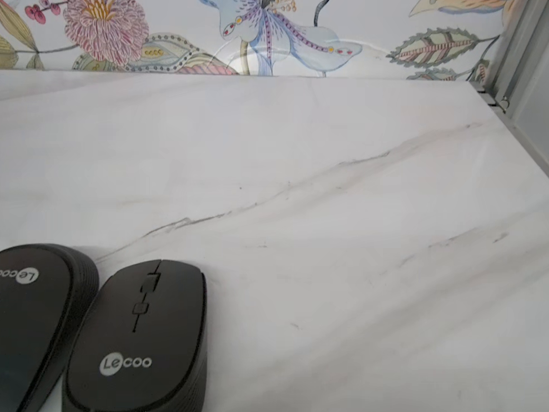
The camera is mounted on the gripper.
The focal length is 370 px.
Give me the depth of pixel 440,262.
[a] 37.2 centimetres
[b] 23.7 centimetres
[b]

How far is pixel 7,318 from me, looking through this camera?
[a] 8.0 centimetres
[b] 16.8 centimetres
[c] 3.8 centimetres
[b]

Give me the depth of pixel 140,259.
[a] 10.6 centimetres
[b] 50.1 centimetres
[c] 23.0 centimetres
[c]

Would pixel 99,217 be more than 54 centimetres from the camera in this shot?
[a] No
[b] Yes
[a]

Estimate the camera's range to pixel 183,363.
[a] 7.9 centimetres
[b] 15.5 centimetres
[b]

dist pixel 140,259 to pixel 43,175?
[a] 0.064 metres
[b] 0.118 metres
[b]

